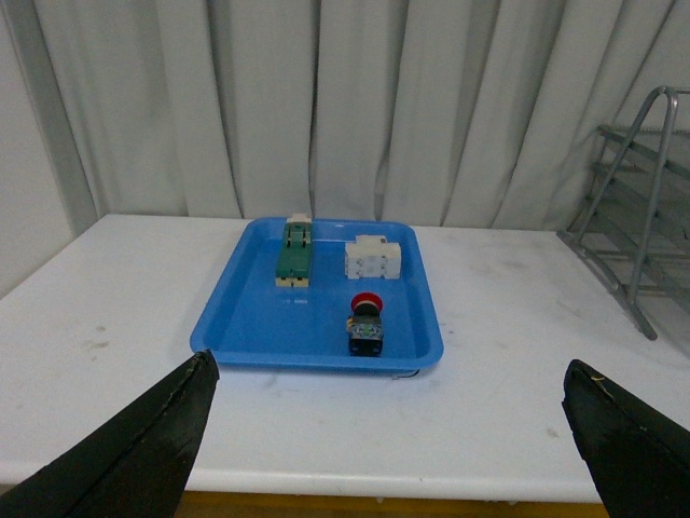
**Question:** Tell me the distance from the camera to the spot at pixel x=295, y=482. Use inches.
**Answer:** 13.8 inches

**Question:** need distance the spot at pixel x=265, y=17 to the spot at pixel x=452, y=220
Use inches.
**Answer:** 16.7 inches

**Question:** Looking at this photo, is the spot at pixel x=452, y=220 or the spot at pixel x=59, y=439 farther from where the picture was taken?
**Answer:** the spot at pixel x=452, y=220

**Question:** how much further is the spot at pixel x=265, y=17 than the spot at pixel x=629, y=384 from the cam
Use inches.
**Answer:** 4.3 inches

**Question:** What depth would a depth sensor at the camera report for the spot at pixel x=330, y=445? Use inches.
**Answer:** 14.9 inches

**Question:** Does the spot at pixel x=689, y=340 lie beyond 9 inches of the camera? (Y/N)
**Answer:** Y

